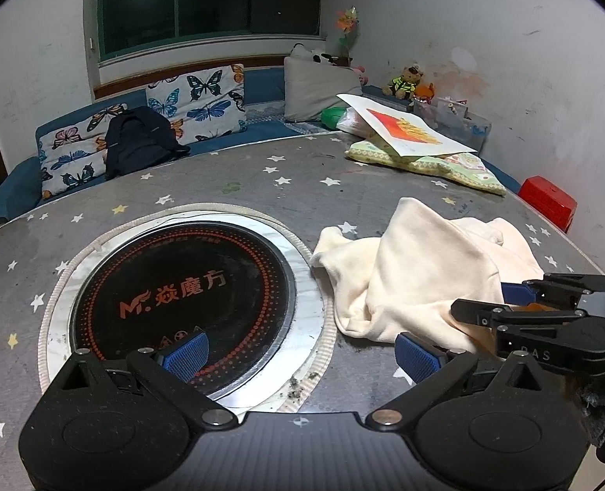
Depth comparison between the spot at [447, 96] and the spot at [486, 206]: which is farther?
the spot at [447, 96]

10 cm — is the spot at [446, 295] closer than that to the camera?
no

distance camera the spot at [345, 290]
(Unit: centimeters)
25 cm

I need the depth offset of the spot at [381, 100] relative to the spot at [432, 106], please. (Unit: centimeters)
43 cm

